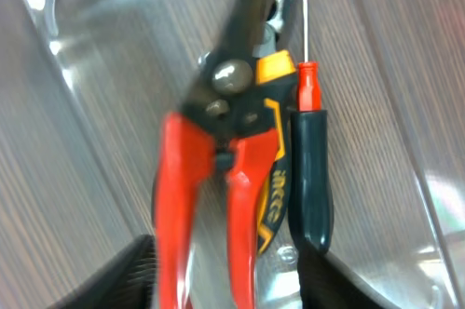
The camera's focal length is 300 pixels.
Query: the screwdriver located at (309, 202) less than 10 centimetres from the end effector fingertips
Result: yes
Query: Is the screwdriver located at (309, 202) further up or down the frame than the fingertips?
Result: up
